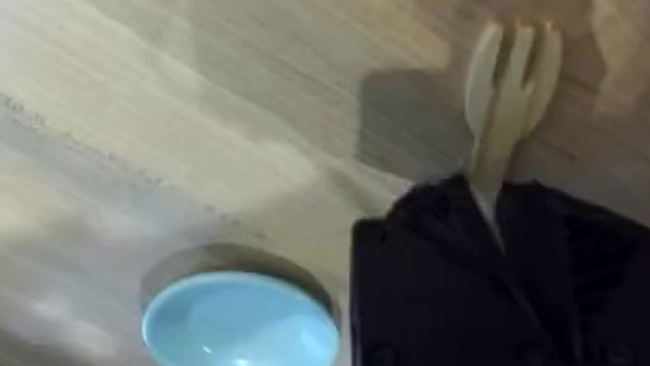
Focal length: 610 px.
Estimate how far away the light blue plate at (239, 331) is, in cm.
24.6
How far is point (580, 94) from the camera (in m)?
0.184
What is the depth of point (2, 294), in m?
0.249
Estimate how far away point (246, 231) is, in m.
0.223
